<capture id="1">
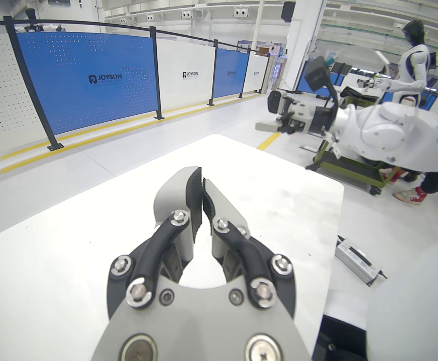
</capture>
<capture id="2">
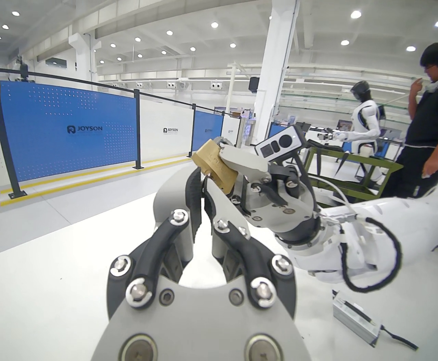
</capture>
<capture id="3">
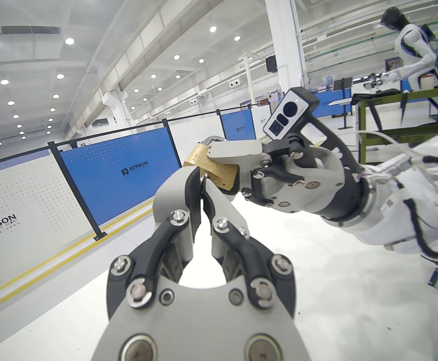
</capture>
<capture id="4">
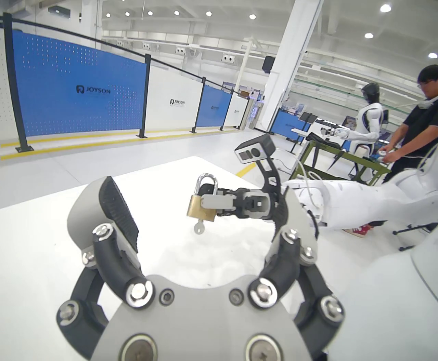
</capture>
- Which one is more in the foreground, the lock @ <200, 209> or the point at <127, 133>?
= lock @ <200, 209>
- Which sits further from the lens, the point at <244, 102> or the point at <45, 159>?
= point at <244, 102>
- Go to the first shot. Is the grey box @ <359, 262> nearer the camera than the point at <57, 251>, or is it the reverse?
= point at <57, 251>
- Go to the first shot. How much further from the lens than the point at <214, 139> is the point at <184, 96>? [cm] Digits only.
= 214.3
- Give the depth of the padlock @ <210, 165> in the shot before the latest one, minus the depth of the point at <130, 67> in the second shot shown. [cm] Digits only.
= -619.0
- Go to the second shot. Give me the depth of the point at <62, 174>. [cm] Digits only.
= 174.3
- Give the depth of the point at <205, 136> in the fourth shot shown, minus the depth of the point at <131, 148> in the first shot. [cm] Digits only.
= 186.1
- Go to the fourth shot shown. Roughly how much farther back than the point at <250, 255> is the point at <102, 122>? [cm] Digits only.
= 163.3
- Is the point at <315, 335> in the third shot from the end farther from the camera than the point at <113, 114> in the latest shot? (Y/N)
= N
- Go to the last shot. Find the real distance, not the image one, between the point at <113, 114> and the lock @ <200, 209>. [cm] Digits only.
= 242.0
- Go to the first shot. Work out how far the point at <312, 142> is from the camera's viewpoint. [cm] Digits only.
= 247.5
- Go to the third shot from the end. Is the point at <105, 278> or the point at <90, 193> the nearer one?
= point at <105, 278>
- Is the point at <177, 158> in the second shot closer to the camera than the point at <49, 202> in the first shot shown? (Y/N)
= N
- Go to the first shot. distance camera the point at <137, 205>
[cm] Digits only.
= 42.4
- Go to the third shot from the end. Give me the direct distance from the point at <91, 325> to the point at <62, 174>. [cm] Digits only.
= 211.5
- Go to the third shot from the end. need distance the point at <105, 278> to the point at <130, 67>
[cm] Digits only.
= 823.2
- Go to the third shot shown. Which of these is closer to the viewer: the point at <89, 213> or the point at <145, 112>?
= point at <89, 213>
